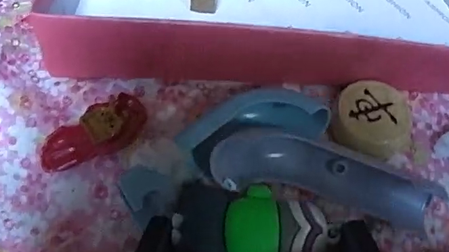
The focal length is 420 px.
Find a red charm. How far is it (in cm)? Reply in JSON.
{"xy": [111, 125], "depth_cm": 13.0}
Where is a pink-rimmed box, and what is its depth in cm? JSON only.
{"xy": [81, 46], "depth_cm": 13.6}
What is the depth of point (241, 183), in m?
0.12
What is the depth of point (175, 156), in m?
0.13
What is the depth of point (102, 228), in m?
0.12
